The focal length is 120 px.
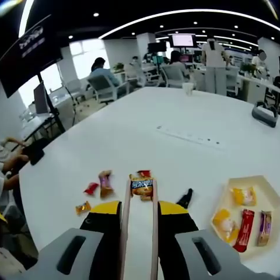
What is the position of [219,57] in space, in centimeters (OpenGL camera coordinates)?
(129.7, 136.5, -136.6)

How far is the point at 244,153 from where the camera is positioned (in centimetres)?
28.9

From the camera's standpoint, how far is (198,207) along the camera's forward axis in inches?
8.39

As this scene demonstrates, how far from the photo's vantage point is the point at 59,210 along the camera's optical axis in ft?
0.804

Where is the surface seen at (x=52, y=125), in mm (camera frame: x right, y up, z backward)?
(-2551, 442, -2932)

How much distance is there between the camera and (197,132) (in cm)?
41.7

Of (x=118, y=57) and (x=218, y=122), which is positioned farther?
(x=118, y=57)

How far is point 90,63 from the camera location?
12.957 ft

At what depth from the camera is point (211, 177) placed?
26.4 centimetres

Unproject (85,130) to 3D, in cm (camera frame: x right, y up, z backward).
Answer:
(-27.5, 5.0, -58.3)

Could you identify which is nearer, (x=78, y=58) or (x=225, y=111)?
(x=225, y=111)

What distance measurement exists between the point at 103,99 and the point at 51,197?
1.959 meters

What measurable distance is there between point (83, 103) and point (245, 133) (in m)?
4.538

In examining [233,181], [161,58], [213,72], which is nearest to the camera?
[233,181]

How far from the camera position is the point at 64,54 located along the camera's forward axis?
10.185ft

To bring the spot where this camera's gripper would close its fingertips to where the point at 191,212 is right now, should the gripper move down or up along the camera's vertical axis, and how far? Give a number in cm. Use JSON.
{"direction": "down", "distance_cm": 9.0}

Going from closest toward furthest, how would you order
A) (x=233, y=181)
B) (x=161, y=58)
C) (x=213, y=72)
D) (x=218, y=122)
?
1. (x=233, y=181)
2. (x=218, y=122)
3. (x=213, y=72)
4. (x=161, y=58)

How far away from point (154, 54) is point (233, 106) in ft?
12.016

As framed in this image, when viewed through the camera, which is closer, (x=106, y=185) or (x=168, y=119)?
(x=106, y=185)

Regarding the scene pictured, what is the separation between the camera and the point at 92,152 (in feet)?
1.399

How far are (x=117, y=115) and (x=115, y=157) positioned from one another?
1.054 feet

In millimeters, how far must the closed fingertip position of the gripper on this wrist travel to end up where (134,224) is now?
143

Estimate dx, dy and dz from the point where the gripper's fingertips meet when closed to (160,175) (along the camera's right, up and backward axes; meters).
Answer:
(0.041, -0.030, -0.178)

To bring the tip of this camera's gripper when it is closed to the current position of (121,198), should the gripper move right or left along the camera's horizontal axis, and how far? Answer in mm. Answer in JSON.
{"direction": "left", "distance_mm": 54}

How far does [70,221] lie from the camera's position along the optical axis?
0.720 feet

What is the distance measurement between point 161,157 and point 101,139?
0.858ft

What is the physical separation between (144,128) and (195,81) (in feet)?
6.674
